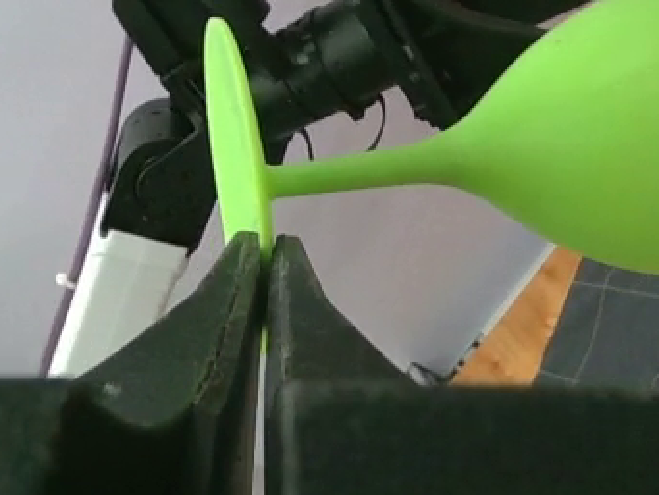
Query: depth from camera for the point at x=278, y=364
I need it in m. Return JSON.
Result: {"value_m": 0.087}
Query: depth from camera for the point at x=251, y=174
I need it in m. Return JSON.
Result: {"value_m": 0.144}
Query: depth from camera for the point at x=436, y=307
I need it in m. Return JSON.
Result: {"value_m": 0.959}
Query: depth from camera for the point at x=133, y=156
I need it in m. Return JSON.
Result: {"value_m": 0.403}
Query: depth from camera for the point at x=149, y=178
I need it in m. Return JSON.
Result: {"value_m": 0.404}
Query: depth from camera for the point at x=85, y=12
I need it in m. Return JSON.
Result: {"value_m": 0.702}
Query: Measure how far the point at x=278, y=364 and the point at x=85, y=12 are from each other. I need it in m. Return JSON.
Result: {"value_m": 0.700}
